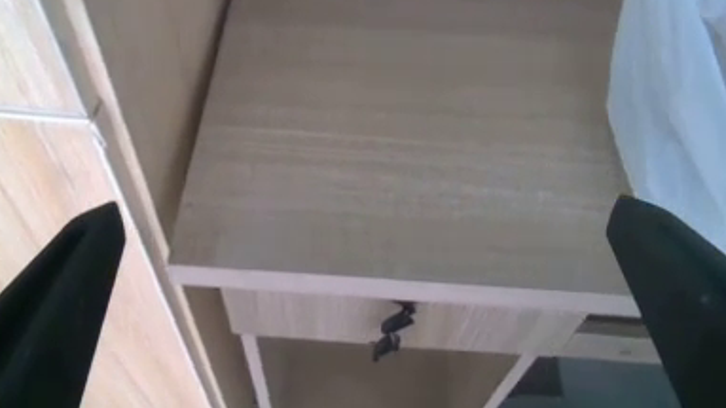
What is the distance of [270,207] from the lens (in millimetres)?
462

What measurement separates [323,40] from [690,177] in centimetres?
31.6

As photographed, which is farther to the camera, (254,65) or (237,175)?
(254,65)

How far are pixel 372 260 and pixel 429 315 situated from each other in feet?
0.303

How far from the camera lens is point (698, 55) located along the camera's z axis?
42.3cm

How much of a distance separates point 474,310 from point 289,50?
27.3 centimetres

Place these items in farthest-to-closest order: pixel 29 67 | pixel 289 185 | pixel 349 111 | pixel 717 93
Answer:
pixel 349 111 → pixel 289 185 → pixel 717 93 → pixel 29 67

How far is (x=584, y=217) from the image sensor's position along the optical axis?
481mm

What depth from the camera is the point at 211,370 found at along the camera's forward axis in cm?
70.5

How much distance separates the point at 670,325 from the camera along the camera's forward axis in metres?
0.114

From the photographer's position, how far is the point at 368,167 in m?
0.493

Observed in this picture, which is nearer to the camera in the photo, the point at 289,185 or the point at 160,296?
the point at 289,185

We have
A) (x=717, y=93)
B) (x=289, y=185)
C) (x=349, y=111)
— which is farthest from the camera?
(x=349, y=111)

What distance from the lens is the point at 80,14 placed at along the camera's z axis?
32.0cm

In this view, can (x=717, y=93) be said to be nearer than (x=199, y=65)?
Yes

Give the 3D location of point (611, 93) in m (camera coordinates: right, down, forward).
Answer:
(0.189, -0.083, 0.519)

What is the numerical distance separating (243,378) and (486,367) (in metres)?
0.358

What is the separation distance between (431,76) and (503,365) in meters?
0.318

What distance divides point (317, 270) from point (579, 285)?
0.177 metres

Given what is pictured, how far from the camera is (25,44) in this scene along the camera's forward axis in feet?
1.040

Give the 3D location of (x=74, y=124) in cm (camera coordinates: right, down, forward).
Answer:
(-16.9, -4.6, 36.2)

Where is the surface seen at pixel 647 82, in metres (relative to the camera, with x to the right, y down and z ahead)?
(0.193, -0.082, 0.466)

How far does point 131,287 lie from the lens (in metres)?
0.523
